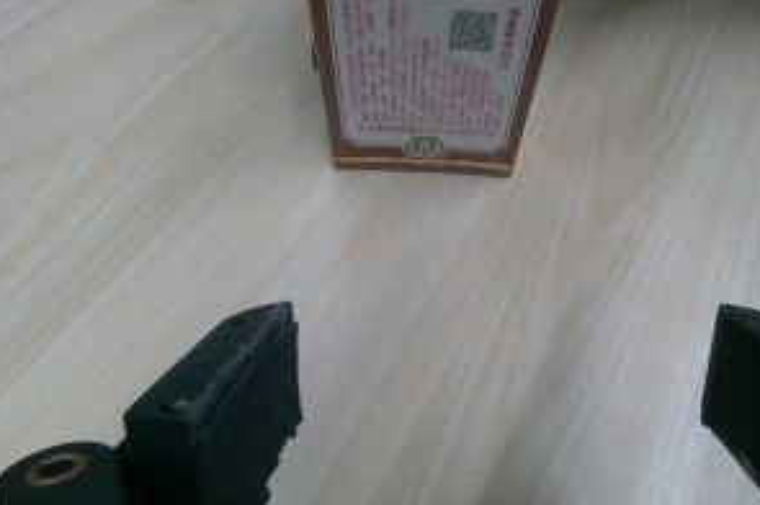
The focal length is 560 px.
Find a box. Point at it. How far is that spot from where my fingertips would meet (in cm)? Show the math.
Where the fingertips would meet: pixel (501, 338), depth ~ 11.4 cm
Box: pixel (428, 55), depth ~ 14.8 cm
Forward = object depth - fingertip depth = 14.8 - 11.4 = 3.4 cm
Right of the fingertips ~ -1.6 cm
Down from the fingertips ~ -7.3 cm
Straight-line distance = sqrt(forward**2 + right**2 + down**2) = sqrt(3.4**2 + (-1.6)**2 + (-7.3)**2) = 8.2 cm
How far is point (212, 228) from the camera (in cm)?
16.7
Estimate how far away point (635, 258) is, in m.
0.174
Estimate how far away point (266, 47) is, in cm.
20.7
